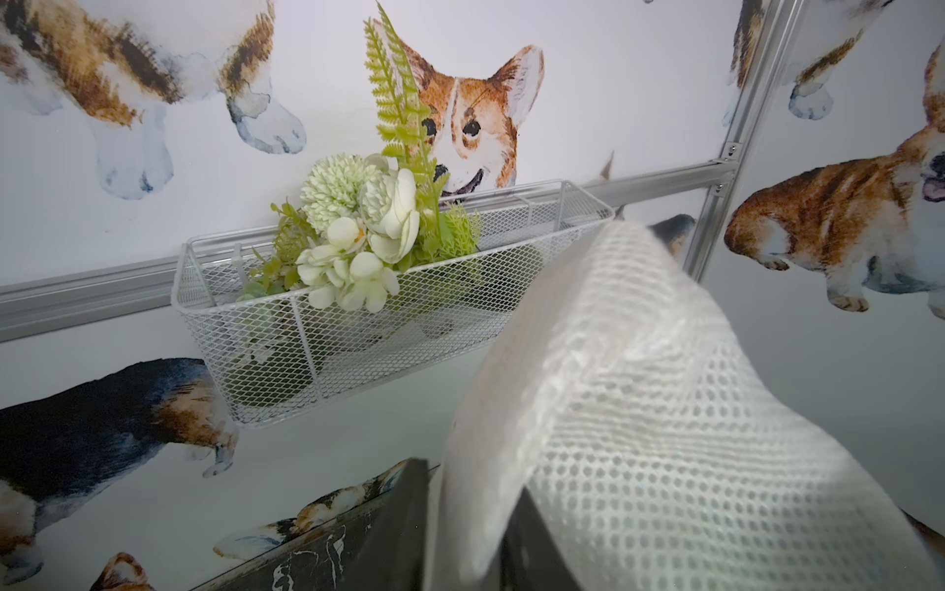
[INFO] sensor-to-basket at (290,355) distance (centimetres): 23.9
[INFO] end effector lateral offset to the basket (centimetres; use signs: + is right): -12.4
